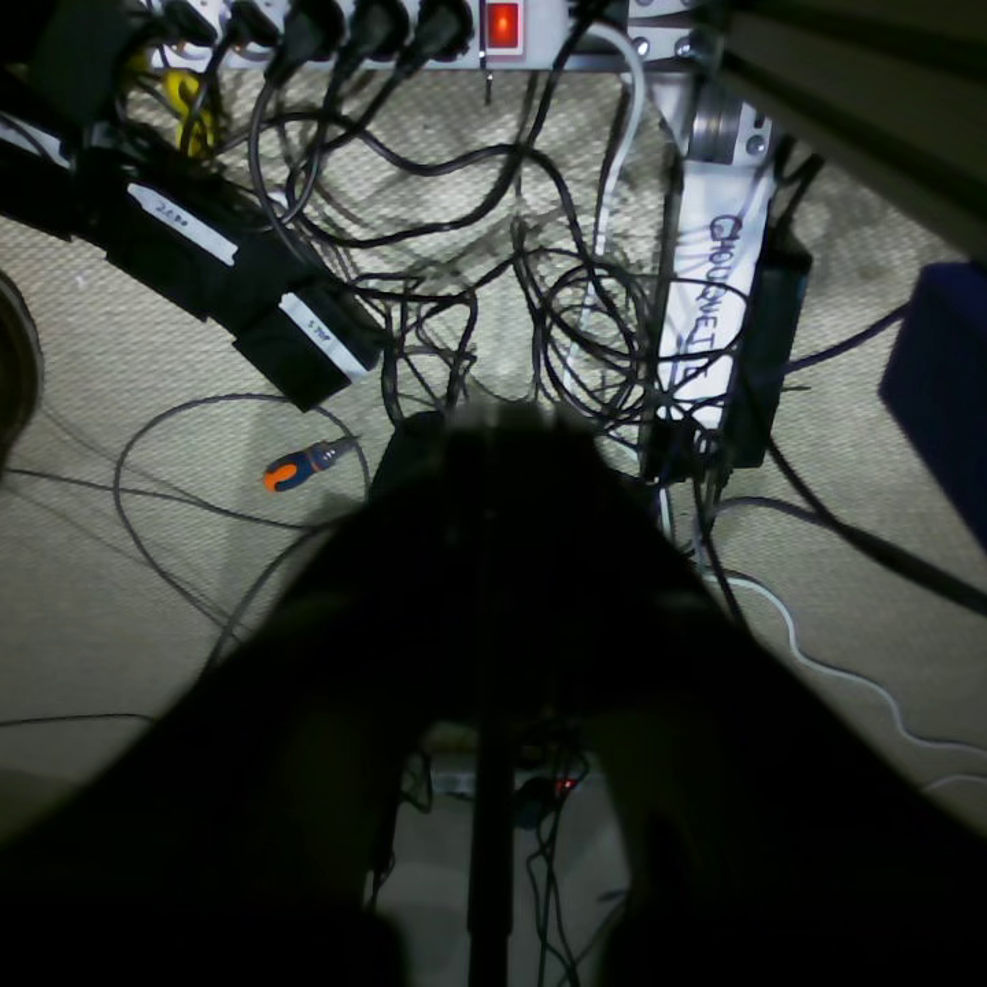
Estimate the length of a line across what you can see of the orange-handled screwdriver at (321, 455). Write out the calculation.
Physical size ≈ 10.6 cm
Opposite edges: (264, 484), (353, 440)
Apparent size = √((353 − 264)² + (484 − 440)²) = 99 px
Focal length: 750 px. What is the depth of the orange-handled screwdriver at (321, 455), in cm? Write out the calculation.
Distance from the camera = focal length × physical size ÷ apparent size = 750 × 10.6 ÷ 99 = 80.3 cm
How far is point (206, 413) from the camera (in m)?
0.742
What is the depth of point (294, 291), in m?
0.641
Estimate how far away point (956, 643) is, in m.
0.943
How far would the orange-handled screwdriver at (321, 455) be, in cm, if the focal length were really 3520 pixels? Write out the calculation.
Distance from the camera = focal length × physical size ÷ apparent size = 3520 × 10.6 ÷ 99 = 376.9 cm
